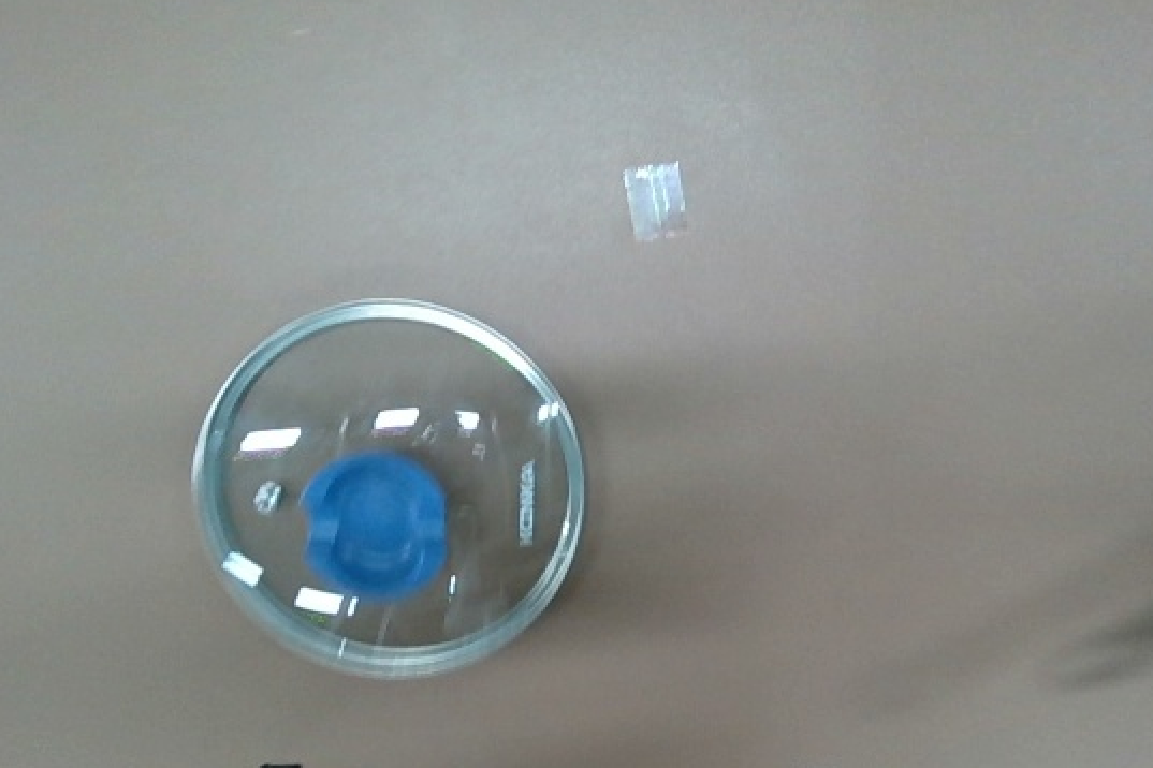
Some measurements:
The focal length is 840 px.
Any idea how wide the blue knob seen at [374, 505] is? Give it in meters.
Answer:
roughly 0.054 m
I'd like the distance from the camera to the blue knob seen at [374, 505]. Give it in meters.
Answer:
It's roughly 0.339 m from the lens.
